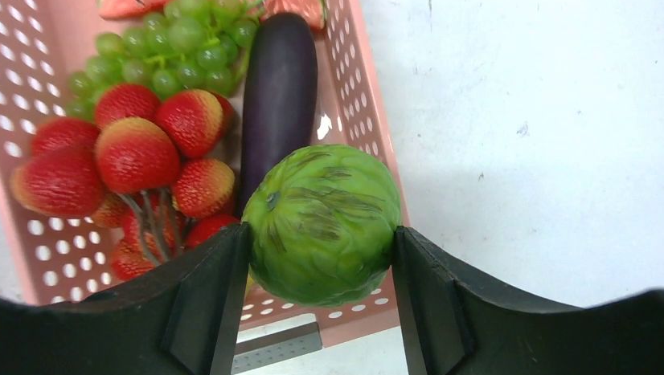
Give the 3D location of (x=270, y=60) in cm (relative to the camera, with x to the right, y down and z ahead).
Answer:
(-3.9, -8.0, 21.8)

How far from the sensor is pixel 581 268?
0.309 meters

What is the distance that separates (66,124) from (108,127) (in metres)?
0.040

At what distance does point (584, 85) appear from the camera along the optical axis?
0.996 ft

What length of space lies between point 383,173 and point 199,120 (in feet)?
0.365

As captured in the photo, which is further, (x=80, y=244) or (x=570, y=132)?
(x=570, y=132)

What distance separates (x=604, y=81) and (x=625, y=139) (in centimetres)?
5.5

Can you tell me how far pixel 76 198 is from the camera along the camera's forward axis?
16.8 cm

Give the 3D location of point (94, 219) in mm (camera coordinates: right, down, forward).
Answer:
(-154, 21, 222)

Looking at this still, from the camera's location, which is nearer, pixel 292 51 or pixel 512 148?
pixel 292 51

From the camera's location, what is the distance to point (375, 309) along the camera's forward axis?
0.208 m

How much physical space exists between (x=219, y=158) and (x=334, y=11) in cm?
13.1

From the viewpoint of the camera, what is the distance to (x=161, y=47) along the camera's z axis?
0.225 m

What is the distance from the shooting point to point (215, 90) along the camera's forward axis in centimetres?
24.0

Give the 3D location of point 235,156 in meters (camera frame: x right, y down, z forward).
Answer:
(-0.073, -0.024, 0.264)

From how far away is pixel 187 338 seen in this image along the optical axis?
8.0 centimetres

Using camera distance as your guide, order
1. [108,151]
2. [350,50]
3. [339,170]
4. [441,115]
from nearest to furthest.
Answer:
[339,170], [108,151], [350,50], [441,115]

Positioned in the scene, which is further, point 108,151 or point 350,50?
point 350,50

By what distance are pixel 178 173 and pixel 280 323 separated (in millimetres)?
111

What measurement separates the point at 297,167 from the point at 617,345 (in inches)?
4.47

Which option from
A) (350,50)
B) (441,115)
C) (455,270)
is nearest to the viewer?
(455,270)

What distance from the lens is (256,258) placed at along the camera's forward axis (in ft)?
0.433

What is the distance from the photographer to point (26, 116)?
0.200m
